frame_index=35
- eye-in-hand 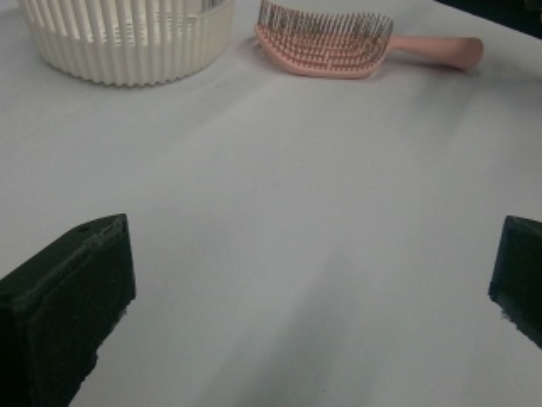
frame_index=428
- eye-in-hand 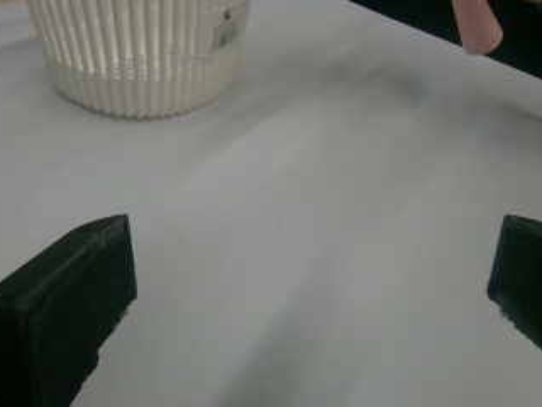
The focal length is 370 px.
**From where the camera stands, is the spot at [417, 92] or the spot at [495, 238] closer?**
Closer: the spot at [495, 238]

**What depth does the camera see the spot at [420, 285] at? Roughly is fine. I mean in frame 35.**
Maybe 7 inches.

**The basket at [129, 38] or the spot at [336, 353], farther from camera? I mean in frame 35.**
the basket at [129, 38]

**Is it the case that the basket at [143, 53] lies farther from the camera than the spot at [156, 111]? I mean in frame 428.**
No.

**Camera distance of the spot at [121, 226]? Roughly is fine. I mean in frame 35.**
It's roughly 3 inches from the lens.

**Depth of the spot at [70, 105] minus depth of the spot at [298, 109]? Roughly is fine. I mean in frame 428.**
-2 inches.

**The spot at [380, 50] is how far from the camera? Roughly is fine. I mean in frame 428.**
The depth is 17 inches.

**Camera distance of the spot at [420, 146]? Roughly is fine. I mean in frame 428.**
The camera is 12 inches from the spot at [420, 146].

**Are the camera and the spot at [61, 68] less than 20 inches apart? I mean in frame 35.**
Yes.

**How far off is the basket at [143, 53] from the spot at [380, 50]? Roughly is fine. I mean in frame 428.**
It comes to 13 inches.

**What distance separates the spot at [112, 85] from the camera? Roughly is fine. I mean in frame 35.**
It's about 10 inches away.

